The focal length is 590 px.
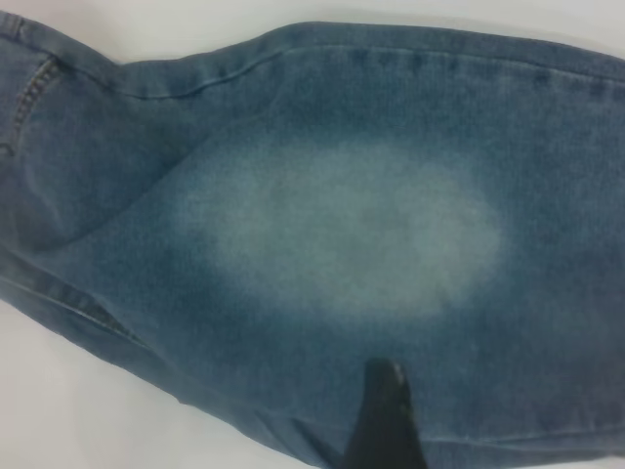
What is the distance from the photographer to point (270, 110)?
320mm

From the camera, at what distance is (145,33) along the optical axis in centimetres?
38.4

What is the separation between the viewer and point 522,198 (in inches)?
11.48

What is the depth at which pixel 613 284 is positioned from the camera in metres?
0.283

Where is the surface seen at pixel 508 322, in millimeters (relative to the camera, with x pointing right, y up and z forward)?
(98, -40, 292)

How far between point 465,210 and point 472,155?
2.8cm

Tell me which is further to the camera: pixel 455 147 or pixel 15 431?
pixel 15 431

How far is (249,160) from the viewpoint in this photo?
31.9cm

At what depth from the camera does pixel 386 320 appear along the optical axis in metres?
0.300

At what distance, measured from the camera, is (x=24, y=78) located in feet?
1.149

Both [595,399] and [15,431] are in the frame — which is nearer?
[595,399]

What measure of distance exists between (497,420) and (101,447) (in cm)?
25.9

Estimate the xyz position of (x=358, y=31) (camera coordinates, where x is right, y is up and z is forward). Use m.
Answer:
(0.027, 0.109, 0.312)

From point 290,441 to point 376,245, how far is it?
116 mm

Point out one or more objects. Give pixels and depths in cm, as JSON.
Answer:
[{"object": "leg", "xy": [361, 234], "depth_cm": 30.9}]

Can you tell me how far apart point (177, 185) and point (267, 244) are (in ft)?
0.194

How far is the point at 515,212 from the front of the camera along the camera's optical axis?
292mm
